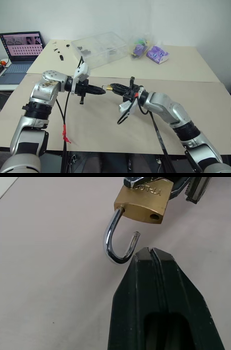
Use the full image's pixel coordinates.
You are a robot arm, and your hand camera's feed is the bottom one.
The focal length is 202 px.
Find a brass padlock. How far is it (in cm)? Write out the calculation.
Location: (141, 205)
Endpoints: (120, 190), (166, 204)
Span in the image = √((166 - 120)² + (204 - 190)²) = 48 px
Actual span ≈ 2.3 cm
Distance = focal length × actual span / span in the image = 202 × 2.3 / 48 = 9.7 cm
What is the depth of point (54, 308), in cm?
17.0
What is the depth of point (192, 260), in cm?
22.7
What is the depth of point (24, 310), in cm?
16.5
